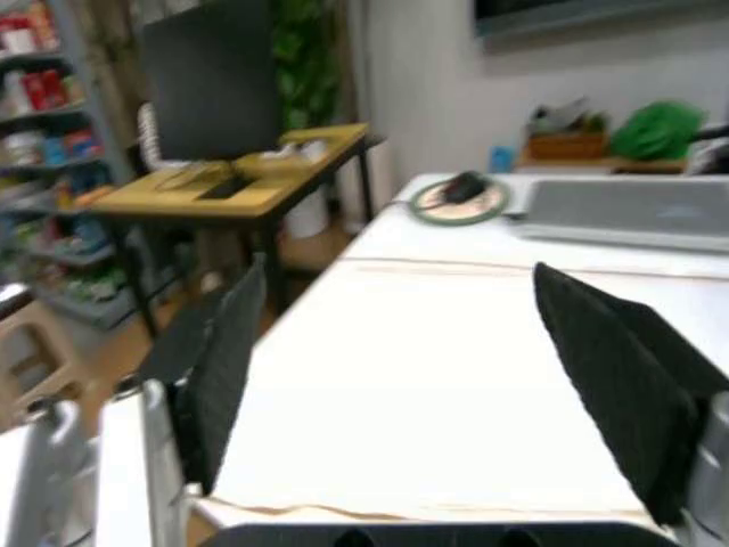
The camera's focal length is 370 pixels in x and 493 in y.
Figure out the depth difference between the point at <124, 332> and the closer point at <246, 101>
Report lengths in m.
1.17 meters.

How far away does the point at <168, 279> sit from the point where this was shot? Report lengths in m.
2.57 meters.

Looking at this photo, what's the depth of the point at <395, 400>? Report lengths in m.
0.42 meters.

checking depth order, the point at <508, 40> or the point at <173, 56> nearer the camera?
The point at <173, 56>.

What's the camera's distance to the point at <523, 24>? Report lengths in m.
2.02 meters.

